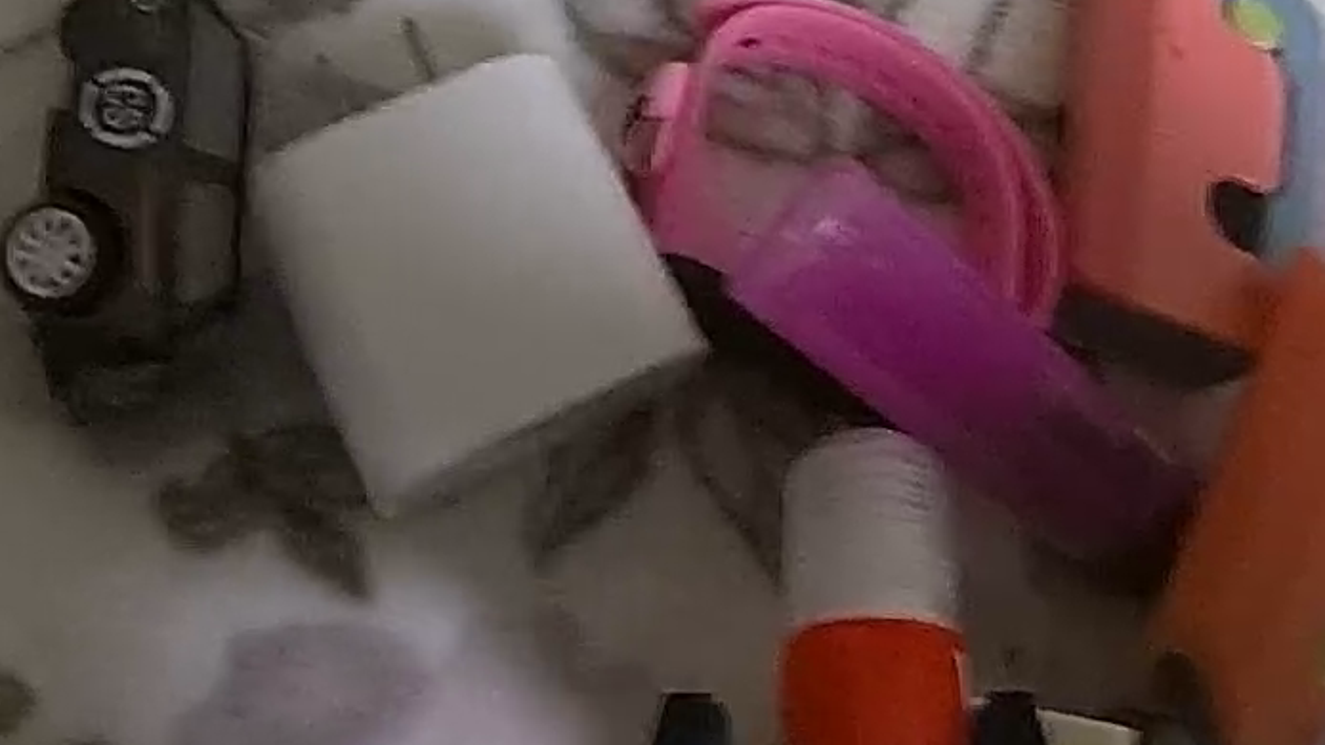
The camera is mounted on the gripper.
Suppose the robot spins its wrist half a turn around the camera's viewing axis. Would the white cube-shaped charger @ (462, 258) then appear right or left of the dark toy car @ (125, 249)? left
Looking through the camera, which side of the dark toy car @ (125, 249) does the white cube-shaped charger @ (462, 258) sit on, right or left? right
